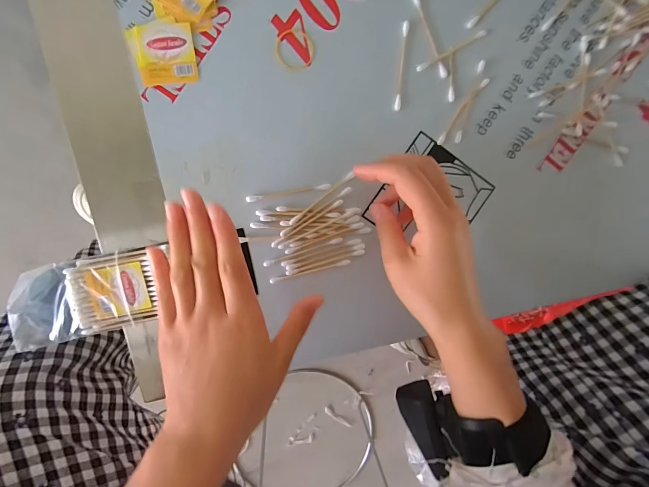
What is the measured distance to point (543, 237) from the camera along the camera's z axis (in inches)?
14.50

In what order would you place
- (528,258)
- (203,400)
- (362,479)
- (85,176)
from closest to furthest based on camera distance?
(203,400) → (85,176) → (528,258) → (362,479)

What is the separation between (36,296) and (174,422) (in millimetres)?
162

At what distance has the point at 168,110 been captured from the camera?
0.836 ft

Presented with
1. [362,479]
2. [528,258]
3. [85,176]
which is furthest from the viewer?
[362,479]

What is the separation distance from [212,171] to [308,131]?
0.087 m

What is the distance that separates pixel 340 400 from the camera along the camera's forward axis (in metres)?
0.814

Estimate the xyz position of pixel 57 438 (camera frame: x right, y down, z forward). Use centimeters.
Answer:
(-21.2, 15.5, 25.3)

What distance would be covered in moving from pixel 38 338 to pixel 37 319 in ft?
0.050

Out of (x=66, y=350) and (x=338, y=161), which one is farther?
(x=66, y=350)

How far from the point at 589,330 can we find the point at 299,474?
0.765 m

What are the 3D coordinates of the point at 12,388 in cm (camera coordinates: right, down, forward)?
(-25.0, 11.6, 25.4)

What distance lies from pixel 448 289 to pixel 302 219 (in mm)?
128

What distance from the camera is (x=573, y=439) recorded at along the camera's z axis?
0.255 metres

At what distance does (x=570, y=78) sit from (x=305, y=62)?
0.245 metres

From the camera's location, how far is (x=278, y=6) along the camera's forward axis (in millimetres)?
256

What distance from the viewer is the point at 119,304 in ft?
0.845

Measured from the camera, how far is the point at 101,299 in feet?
0.841

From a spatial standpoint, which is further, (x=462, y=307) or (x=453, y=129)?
(x=453, y=129)

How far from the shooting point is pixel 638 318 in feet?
0.991

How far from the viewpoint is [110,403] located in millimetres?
311

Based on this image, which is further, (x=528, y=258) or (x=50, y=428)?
(x=528, y=258)

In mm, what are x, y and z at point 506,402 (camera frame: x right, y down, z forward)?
(119, 104, 208)
